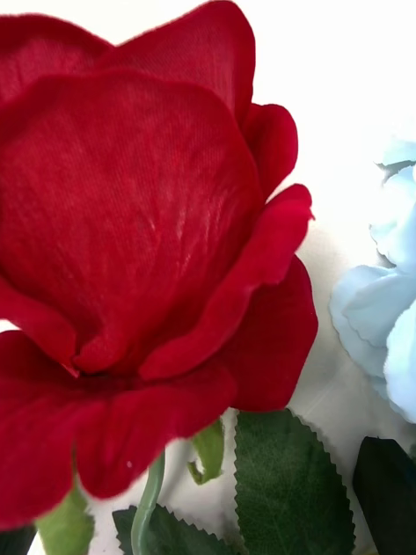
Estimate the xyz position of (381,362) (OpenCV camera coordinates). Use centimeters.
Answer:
(5.3, 2.6, 10.6)

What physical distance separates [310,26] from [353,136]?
0.128 feet

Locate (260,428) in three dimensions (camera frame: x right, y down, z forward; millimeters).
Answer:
(16, 46, 105)

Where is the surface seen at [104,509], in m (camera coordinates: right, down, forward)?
(-0.032, 0.073, 0.106)

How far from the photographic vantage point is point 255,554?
10.3cm

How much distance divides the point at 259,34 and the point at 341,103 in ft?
0.114

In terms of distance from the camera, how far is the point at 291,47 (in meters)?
0.111

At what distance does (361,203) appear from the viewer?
0.109m

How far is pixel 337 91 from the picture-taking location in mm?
111

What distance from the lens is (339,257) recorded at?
0.109 metres

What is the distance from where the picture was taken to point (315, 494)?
0.104 meters

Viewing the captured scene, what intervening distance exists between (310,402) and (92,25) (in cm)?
14.0

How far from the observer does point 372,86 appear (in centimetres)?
11.1

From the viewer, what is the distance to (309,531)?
0.104 metres

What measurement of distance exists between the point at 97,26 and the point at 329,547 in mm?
180

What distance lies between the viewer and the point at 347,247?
0.109 metres

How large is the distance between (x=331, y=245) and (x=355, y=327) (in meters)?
0.026

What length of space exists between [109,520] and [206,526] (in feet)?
0.099
